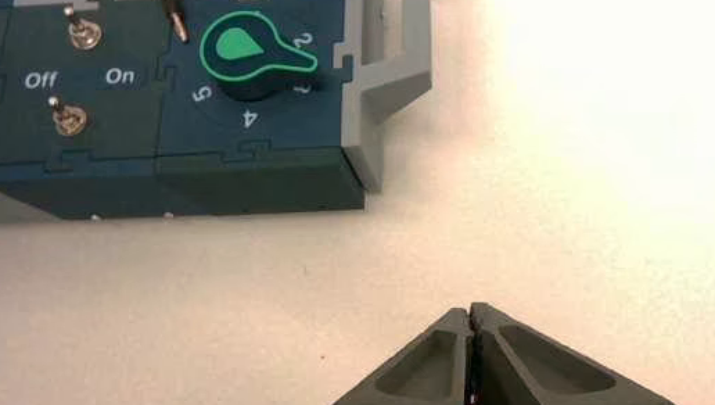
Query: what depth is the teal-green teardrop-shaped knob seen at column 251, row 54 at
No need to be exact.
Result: Approx. 31 centimetres.
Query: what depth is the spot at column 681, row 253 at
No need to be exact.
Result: Approx. 34 centimetres.
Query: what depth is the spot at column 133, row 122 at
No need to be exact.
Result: Approx. 34 centimetres.
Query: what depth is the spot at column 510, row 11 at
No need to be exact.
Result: Approx. 41 centimetres.
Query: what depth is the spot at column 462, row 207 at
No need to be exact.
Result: Approx. 38 centimetres.
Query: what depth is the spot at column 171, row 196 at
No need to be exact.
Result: Approx. 36 centimetres.
